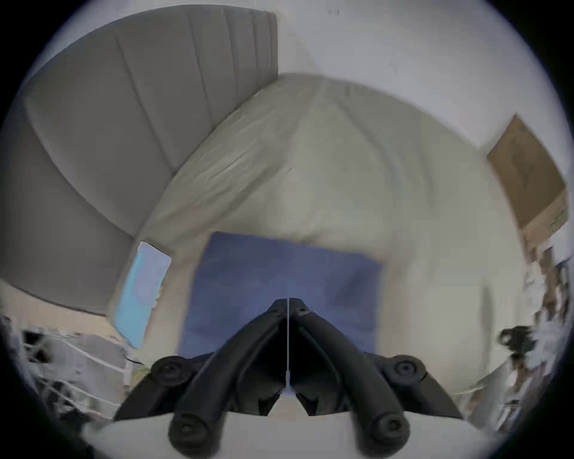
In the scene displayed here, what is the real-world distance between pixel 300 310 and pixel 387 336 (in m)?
0.206

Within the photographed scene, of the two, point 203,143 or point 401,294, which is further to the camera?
point 203,143

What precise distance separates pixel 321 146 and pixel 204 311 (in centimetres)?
38.5

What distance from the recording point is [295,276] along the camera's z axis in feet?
0.720

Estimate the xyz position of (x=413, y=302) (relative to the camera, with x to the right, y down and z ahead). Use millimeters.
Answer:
(207, 119, 213)

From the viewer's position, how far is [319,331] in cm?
6.7

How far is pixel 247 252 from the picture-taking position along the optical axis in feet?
0.749

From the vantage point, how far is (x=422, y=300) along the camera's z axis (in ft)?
0.704

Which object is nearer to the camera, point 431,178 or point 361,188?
point 361,188

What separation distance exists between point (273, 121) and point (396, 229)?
392 millimetres

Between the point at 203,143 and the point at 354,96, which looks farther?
the point at 354,96

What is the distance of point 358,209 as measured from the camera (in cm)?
27.9

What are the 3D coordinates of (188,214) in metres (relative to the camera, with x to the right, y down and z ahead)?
(-0.168, -0.026, 0.257)

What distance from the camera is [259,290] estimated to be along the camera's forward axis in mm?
211

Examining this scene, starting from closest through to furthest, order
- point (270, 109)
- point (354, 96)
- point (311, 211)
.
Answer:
point (311, 211), point (270, 109), point (354, 96)

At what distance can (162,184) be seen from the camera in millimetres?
274

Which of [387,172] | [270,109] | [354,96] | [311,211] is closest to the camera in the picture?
[311,211]

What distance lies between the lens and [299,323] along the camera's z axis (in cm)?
7.5

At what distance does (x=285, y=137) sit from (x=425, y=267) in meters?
0.403

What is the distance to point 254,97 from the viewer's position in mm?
471

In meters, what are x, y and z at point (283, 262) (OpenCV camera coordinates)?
(-0.004, 0.043, 0.223)

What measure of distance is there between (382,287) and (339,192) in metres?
0.177

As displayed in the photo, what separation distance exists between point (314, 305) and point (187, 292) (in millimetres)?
181
